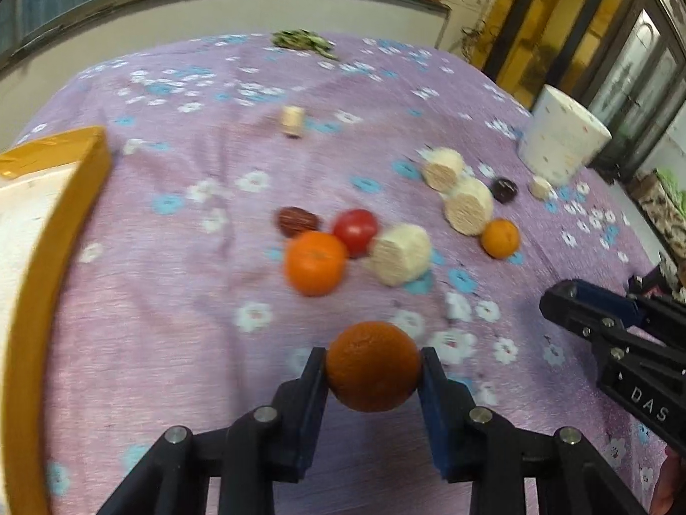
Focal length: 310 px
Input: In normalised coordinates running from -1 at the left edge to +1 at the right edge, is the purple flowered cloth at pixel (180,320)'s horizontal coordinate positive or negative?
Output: negative
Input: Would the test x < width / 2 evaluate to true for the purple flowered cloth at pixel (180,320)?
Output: yes
